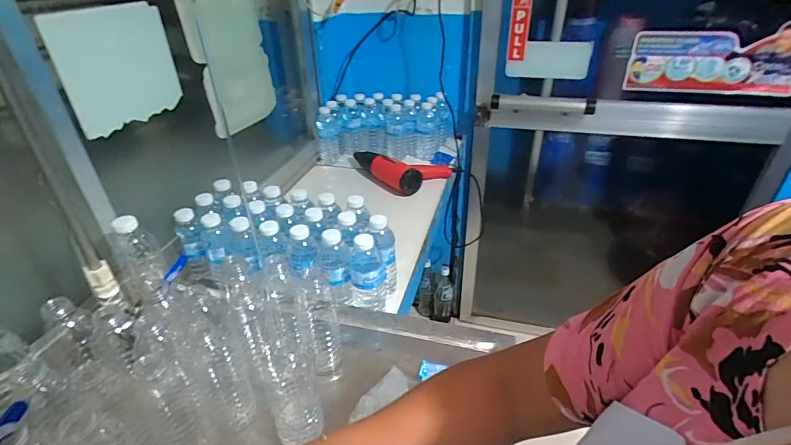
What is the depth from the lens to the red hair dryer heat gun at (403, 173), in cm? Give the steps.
Opposite edges: (353, 155), (454, 172)
Real size parallel to the image plane ~ 29.9 cm
Size in the image = sqrt((454 - 353)**2 + (172 - 155)**2) = 102 px
Focal length ~ 410 px
Distance = focal length * real size / size in the image = 410 * 29.9 / 102 = 120.2 cm
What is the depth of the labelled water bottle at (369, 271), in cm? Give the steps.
Opposite edges: (364, 233), (371, 310)
Real size parallel to the image plane ~ 13.1 cm
Size in the image = sqrt((371 - 364)**2 + (310 - 233)**2) = 77 px
Distance = focal length * real size / size in the image = 410 * 13.1 / 77 = 69.8 cm
